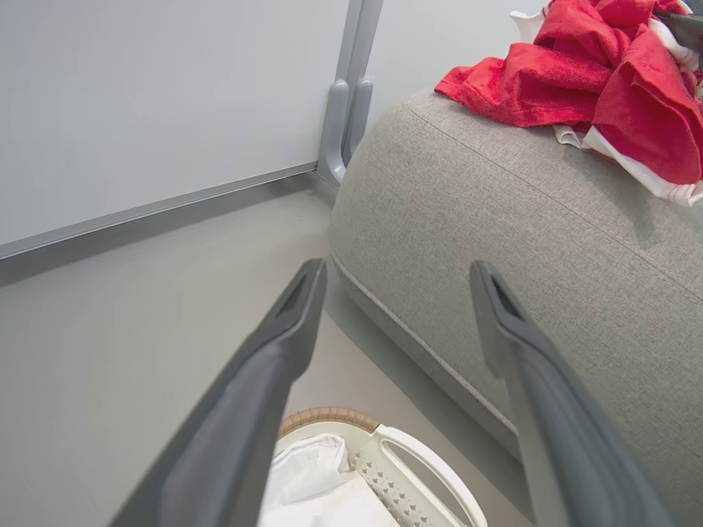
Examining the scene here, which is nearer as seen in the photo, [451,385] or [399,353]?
[451,385]

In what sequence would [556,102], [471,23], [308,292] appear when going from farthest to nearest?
[471,23], [556,102], [308,292]

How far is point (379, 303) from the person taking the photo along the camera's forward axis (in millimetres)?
440

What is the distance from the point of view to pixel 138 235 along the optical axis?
58.4 cm

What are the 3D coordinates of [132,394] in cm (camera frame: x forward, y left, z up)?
(42.4, 24.6, -14.7)

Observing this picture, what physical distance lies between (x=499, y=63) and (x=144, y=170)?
1.511 ft

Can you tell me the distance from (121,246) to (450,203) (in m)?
0.499

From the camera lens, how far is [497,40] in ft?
2.855

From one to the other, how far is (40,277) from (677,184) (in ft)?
2.328

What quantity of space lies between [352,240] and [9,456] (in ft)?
1.325

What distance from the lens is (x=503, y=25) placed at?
2.740ft

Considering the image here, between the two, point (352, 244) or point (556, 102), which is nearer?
point (556, 102)

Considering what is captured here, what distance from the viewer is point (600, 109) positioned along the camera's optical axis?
269mm

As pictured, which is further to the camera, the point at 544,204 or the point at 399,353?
the point at 399,353

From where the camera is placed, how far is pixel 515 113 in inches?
12.56

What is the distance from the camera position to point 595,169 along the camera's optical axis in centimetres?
29.6

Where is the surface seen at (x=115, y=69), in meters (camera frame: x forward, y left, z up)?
(0.397, 0.257, 0.212)

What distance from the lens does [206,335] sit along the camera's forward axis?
0.493 meters

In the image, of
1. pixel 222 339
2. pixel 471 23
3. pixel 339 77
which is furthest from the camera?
pixel 471 23

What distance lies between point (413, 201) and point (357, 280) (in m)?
0.144

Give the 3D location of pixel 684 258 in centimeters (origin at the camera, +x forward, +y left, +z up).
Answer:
(24.7, -25.9, 0.3)

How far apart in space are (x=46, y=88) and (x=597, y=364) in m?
0.577

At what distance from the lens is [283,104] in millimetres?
577
